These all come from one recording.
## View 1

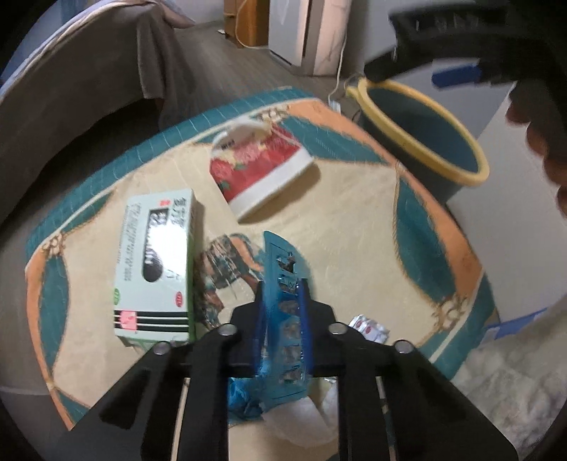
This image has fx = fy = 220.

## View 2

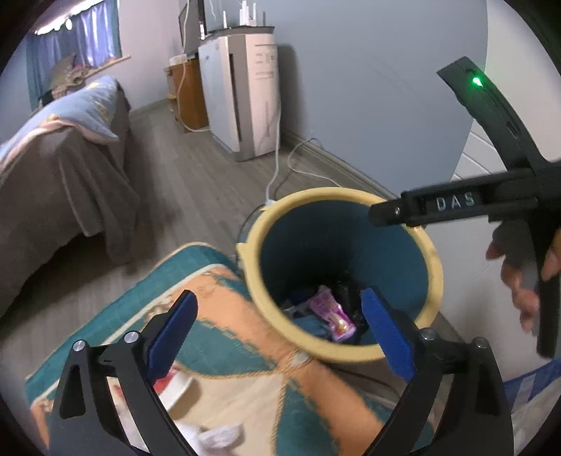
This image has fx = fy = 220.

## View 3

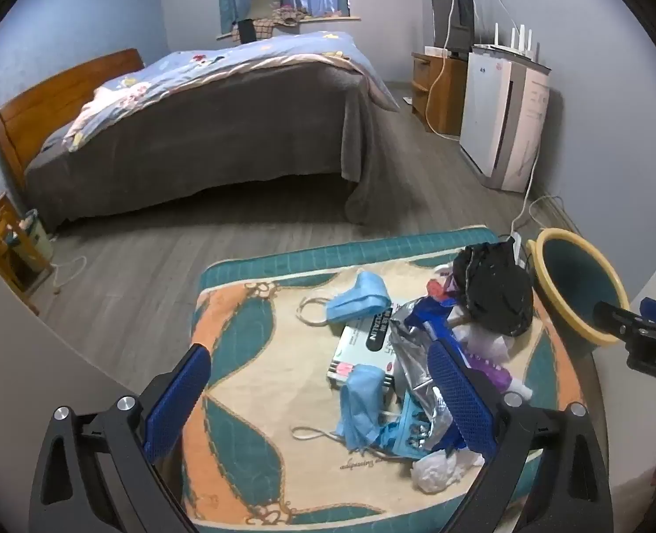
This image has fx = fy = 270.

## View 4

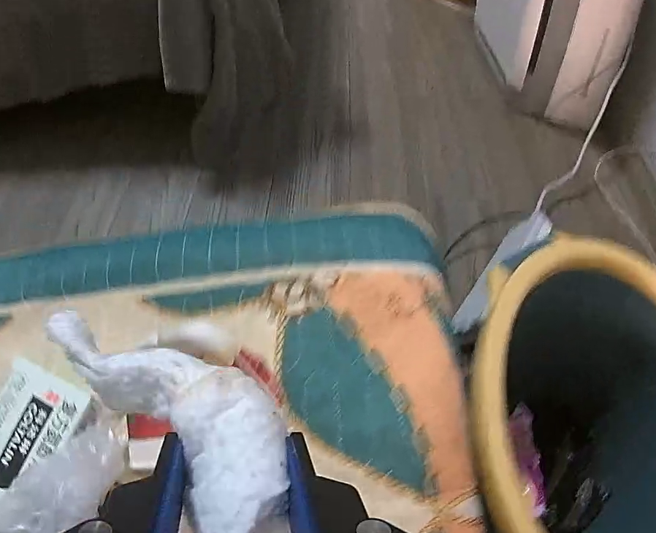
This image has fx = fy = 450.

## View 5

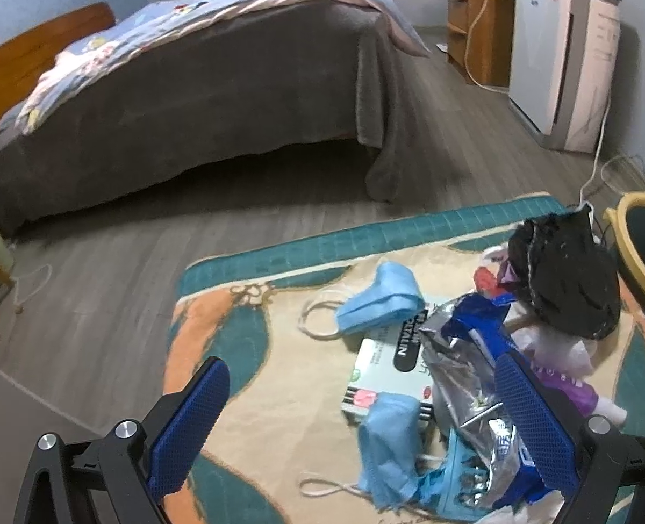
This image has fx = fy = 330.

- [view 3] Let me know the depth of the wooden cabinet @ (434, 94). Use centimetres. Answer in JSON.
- {"estimate_cm": 126.7}
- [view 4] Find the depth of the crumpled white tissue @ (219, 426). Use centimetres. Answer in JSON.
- {"estimate_cm": 10.4}
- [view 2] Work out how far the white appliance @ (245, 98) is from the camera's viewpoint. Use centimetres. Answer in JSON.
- {"estimate_cm": 74.1}
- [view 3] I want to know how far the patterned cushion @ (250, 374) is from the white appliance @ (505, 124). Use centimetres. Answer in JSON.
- {"estimate_cm": 114.0}
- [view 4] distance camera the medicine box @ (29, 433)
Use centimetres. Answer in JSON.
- {"estimate_cm": 21.8}
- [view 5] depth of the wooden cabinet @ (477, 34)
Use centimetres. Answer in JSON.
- {"estimate_cm": 114.5}
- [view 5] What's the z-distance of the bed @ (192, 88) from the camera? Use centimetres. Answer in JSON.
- {"estimate_cm": 69.9}
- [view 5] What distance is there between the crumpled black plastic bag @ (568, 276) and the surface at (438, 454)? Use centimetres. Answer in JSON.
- {"estimate_cm": 18.7}
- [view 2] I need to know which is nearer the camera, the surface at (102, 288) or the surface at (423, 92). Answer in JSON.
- {"estimate": "surface at (423, 92)"}
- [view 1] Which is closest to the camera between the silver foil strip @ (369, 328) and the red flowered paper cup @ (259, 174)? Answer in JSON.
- {"estimate": "silver foil strip"}
